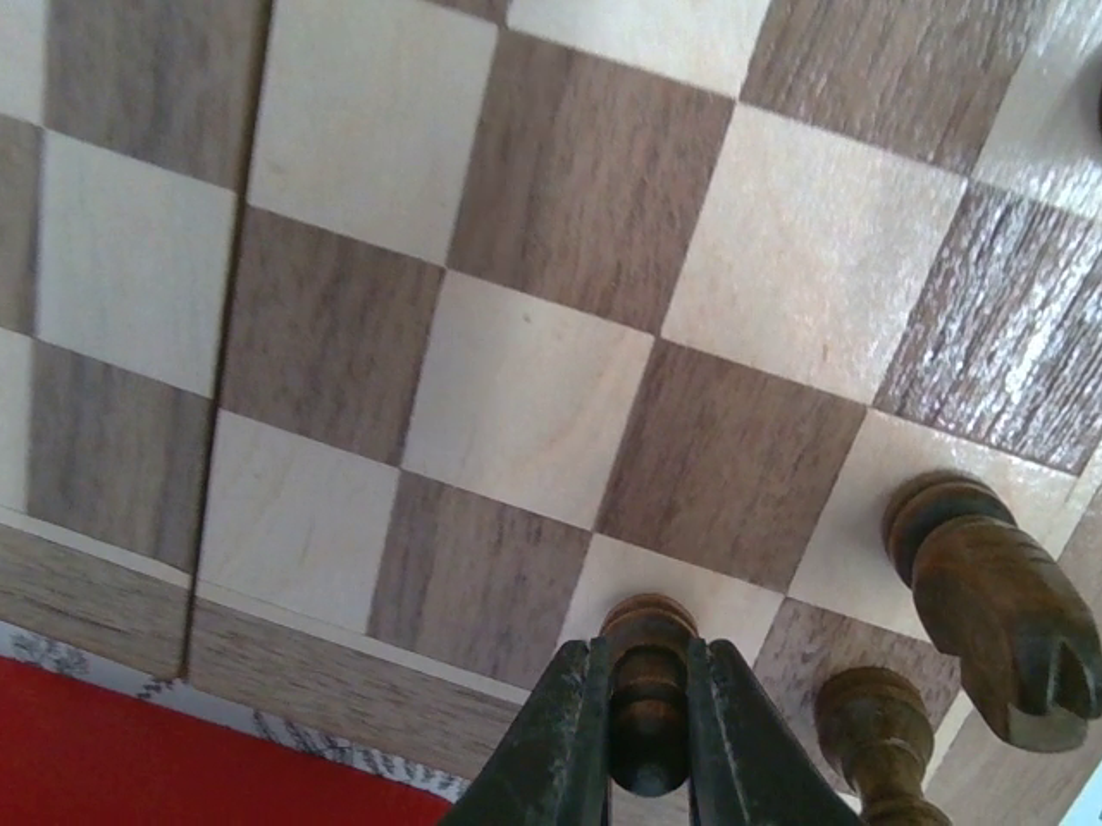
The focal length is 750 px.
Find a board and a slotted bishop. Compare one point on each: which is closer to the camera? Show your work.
Board: at (589, 258), depth: about 9.8 cm
Slotted bishop: at (994, 611), depth: about 7.3 cm
Depths: 7.3 < 9.8
Closer: slotted bishop
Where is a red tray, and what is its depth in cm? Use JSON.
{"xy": [55, 740], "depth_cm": 14.9}
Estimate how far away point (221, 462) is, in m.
0.113
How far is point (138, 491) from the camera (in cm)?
11.6
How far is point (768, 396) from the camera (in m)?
0.101
